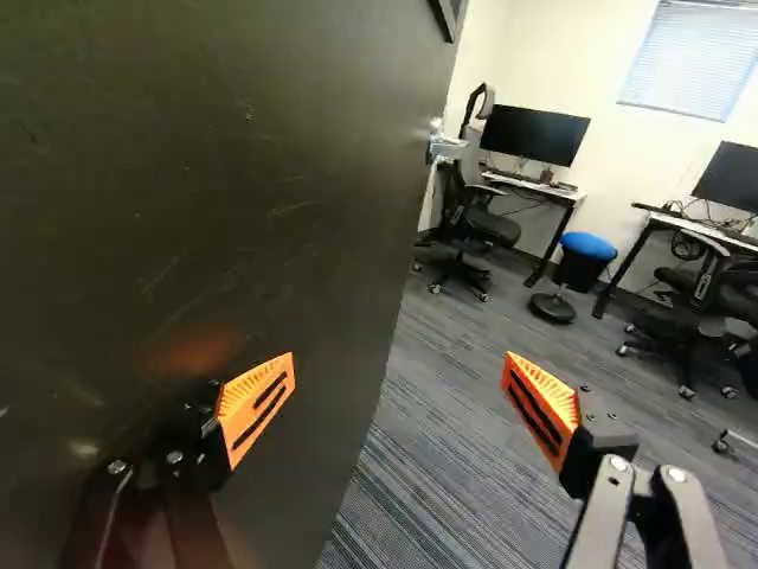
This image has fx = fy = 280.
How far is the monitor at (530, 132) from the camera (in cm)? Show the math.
True size ≈ 78.8 cm
Endpoints: (486, 124), (581, 143)
Size in pixels = √((581 − 486)² + (143 − 124)²) = 97 px
Distance from the camera = focal length × true size / size in pixels = 280 × 78.8 / 97 = 227.5 cm
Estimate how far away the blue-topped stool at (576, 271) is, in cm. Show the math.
True size ≈ 60.0 cm
Endpoints: (552, 320), (594, 235)
Size in pixels = √((594 − 552)² + (320 − 235)²) = 95 px
Distance from the camera = focal length × true size / size in pixels = 280 × 60.0 / 95 = 176.8 cm
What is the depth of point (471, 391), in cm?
134.2
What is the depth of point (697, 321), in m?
1.582
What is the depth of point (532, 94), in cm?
246.2
